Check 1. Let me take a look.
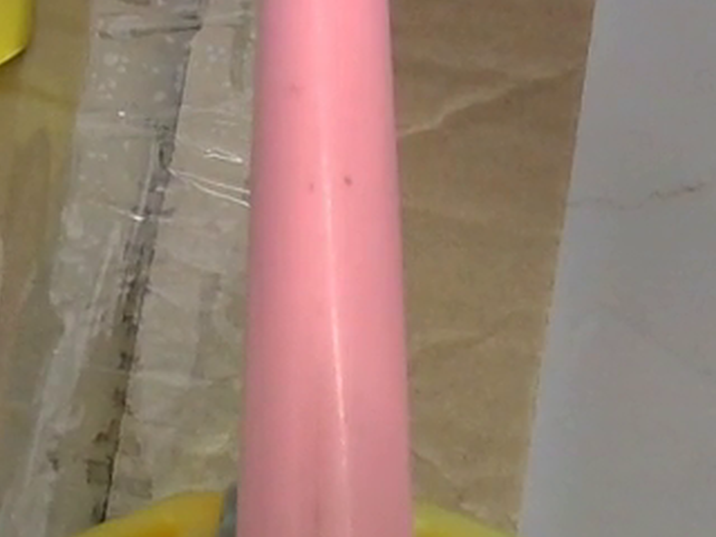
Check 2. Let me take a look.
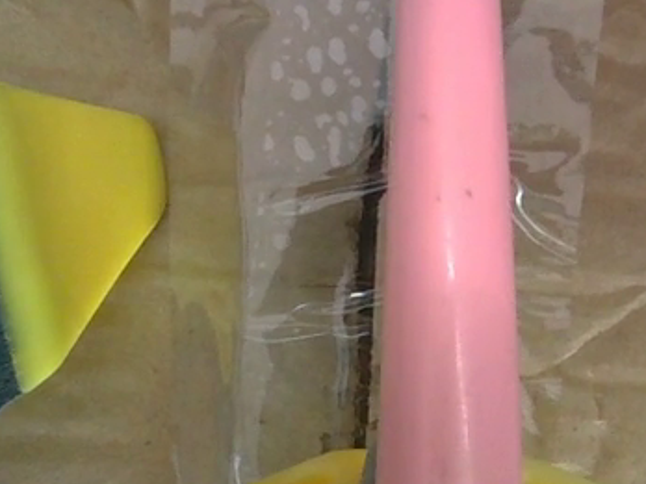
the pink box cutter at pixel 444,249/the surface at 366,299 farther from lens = surface at 366,299
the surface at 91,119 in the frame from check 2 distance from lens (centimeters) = 9.2
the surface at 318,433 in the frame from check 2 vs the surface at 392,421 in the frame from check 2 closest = surface at 392,421 in the frame from check 2
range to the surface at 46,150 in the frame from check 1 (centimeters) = 14.9
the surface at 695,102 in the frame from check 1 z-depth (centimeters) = 31.4
